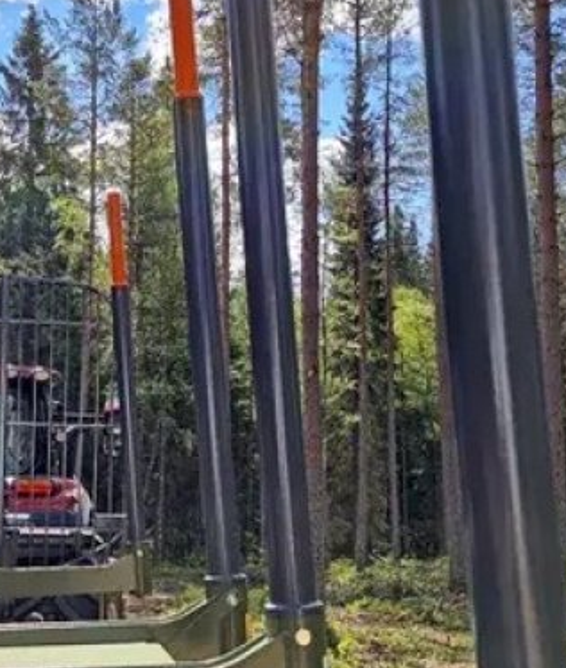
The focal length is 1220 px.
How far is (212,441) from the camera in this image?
2596 millimetres

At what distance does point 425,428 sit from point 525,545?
1836 inches

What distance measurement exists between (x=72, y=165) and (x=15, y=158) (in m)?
8.11

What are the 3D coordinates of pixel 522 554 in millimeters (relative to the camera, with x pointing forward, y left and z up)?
(1053, -203, -189)

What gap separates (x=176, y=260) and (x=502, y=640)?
31010 mm

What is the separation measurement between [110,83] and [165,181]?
471 centimetres

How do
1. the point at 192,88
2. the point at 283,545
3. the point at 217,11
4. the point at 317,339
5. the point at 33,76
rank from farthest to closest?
the point at 33,76 > the point at 217,11 > the point at 317,339 > the point at 192,88 > the point at 283,545

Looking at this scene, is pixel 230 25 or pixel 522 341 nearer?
pixel 522 341

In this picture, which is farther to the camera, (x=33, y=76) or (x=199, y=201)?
(x=33, y=76)

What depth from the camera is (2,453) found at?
5168 millimetres

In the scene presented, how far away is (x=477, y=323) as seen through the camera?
1097mm

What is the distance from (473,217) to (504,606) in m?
0.34

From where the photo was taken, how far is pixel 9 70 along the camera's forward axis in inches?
1926

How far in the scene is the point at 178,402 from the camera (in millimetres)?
31632

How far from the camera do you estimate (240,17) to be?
1985 mm

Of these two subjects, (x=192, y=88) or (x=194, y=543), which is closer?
(x=192, y=88)

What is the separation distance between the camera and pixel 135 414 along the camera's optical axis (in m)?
5.51

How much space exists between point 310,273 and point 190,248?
15.2 meters

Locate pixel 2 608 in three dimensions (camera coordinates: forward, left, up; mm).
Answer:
(5136, 1215, -1190)

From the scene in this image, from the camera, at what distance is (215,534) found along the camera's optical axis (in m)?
2.67

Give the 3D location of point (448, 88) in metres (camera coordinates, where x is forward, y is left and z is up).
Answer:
(1.12, -0.15, 0.22)

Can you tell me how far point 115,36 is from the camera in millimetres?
37665

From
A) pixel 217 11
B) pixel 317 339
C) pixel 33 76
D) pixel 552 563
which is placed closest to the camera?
pixel 552 563
